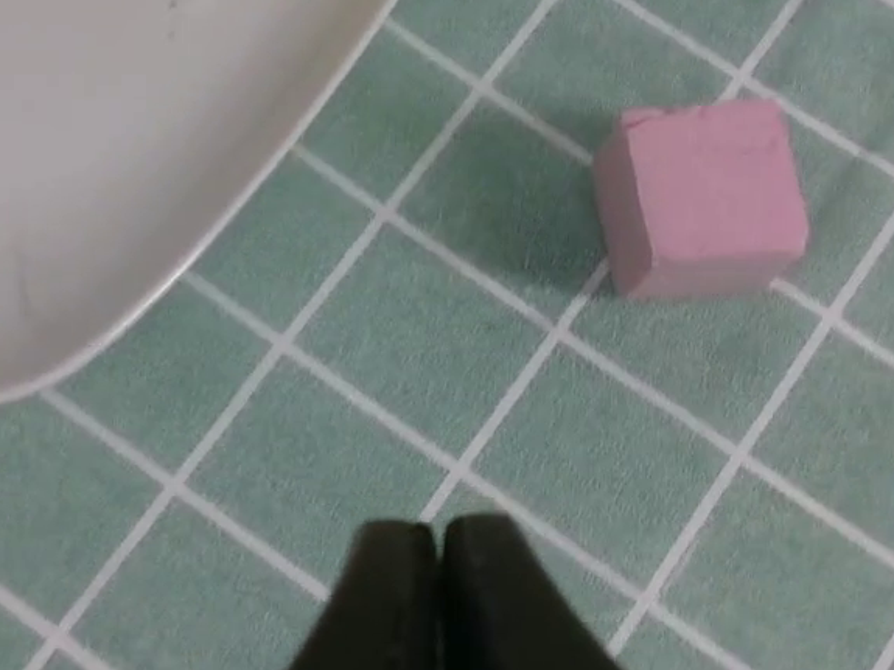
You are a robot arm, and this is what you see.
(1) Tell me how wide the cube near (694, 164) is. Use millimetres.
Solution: 44 mm
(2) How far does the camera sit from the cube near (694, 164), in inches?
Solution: 11.7 in
